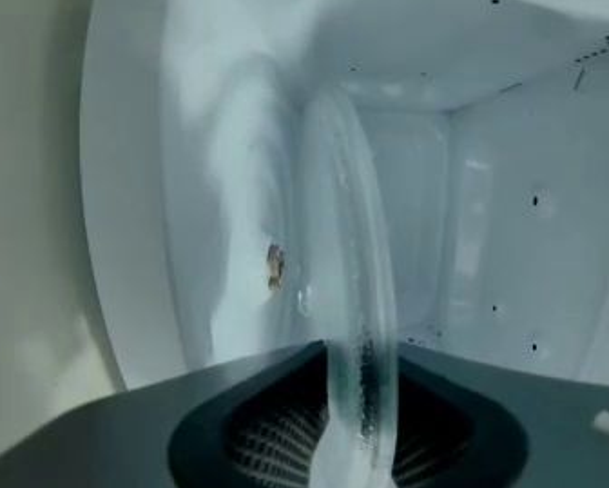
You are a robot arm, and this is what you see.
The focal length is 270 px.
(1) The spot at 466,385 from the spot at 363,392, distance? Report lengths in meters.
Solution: 0.042 m
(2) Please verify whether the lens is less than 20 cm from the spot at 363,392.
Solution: yes
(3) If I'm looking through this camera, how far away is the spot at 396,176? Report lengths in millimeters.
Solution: 292 mm
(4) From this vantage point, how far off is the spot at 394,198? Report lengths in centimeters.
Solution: 29.9 cm
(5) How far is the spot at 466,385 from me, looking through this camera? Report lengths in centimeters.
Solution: 6.3 cm
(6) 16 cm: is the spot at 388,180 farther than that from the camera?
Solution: yes
